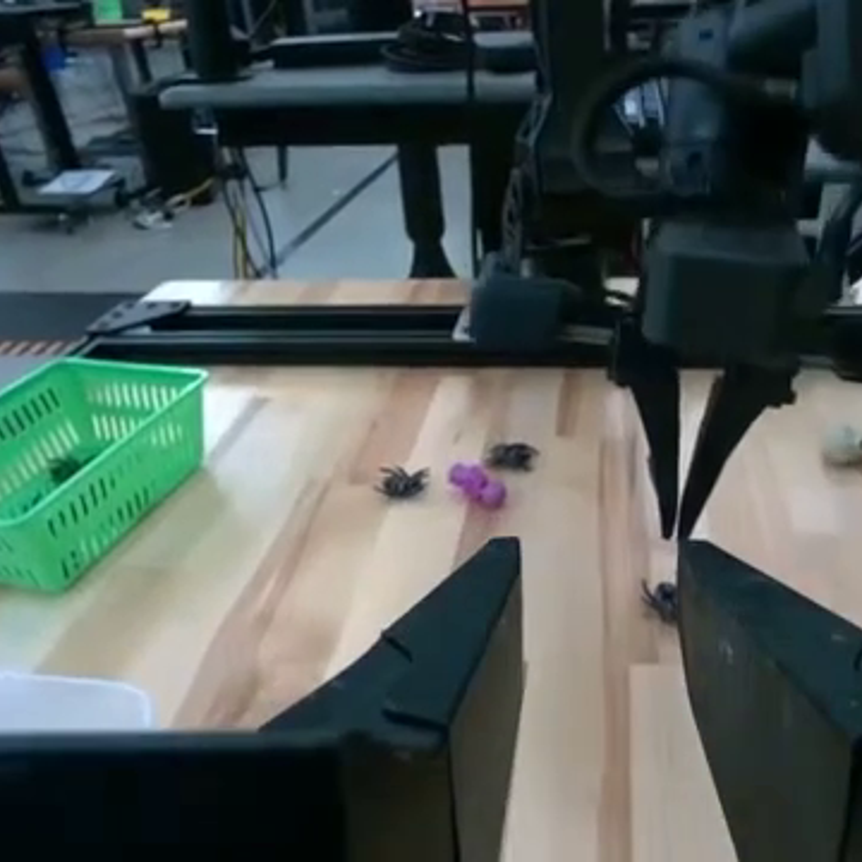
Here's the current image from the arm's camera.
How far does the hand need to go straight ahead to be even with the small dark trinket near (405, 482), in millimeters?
about 316 millimeters
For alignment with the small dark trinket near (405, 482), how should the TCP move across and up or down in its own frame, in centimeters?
left by 8 centimeters, down by 12 centimeters
